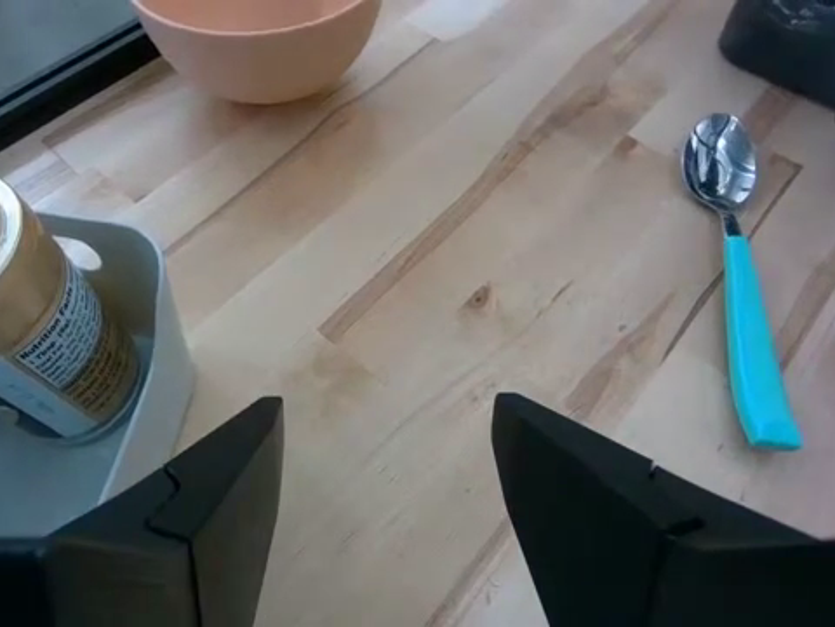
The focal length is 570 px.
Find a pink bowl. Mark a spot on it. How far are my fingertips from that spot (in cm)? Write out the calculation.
Where the fingertips would meet: at (391, 417), depth: about 11.0 cm
Pink bowl: at (261, 51), depth: about 28.1 cm
Forward = object depth - fingertip depth = 28.1 - 11.0 = 17.1 cm
Right of the fingertips: about -4.9 cm
Down from the fingertips: about -15.3 cm
Total distance = sqrt(forward^2 + right^2 + down^2) = sqrt(17.1^2 + (-4.9)^2 + (-15.3)^2) = 23.5 cm
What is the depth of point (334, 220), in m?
0.308
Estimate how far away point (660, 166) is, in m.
0.322
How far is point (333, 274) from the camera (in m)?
0.290
